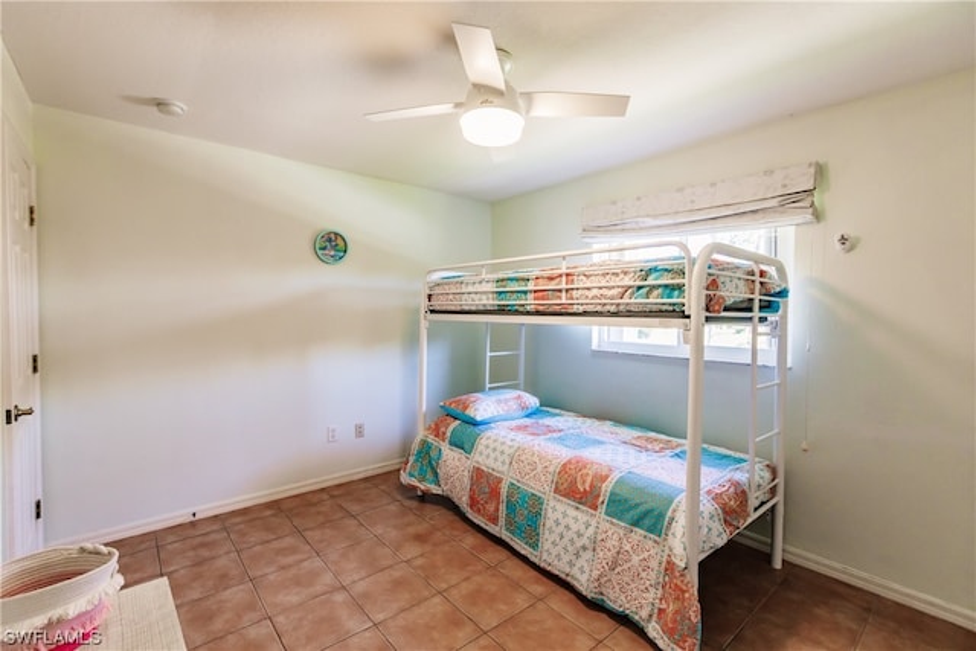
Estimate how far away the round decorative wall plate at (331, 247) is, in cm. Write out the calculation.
Opposite edges: (313, 247), (349, 247)
True size ≈ 26.1 cm
Size in the image = 349 - 313 = 36 px
Focal length ≈ 440 px
Distance = focal length × true size / size in the image = 440 × 26.1 / 36 = 319.0 cm
